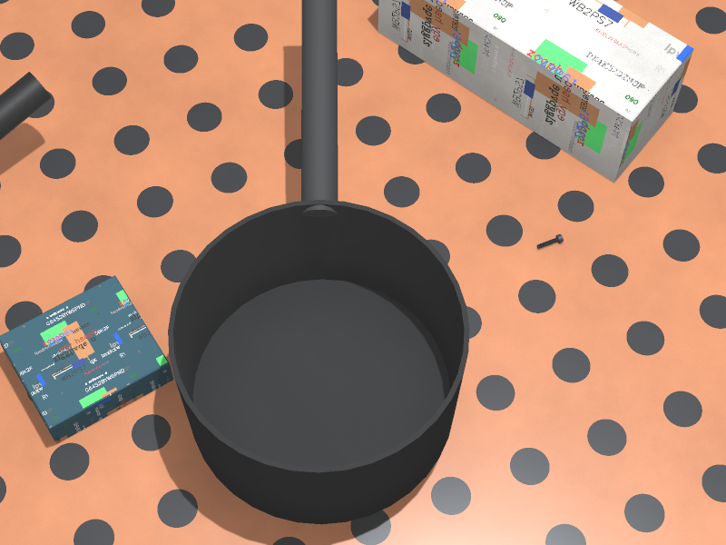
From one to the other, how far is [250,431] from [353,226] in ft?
0.460

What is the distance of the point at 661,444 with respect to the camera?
0.919 meters

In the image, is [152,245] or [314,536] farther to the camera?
[152,245]

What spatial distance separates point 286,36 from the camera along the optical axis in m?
1.060

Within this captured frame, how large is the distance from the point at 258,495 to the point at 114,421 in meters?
0.112

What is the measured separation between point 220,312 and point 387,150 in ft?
0.559

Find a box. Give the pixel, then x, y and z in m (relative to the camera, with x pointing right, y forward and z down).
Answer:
(86,359), at (-0.168, 0.914, 0.053)

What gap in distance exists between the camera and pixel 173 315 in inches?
33.55

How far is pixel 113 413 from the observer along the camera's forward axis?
92.6 centimetres

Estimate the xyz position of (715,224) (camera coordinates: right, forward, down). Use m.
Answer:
(0.232, 0.991, -0.031)

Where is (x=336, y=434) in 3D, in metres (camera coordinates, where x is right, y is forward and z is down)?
(-0.016, 0.917, 0.099)

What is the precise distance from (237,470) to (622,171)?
34.0cm

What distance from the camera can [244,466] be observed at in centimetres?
83.2

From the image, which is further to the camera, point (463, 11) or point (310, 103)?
point (463, 11)

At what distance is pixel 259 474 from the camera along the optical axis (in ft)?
2.733

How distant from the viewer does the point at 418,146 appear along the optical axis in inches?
40.09

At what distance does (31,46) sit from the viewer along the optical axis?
1055 mm
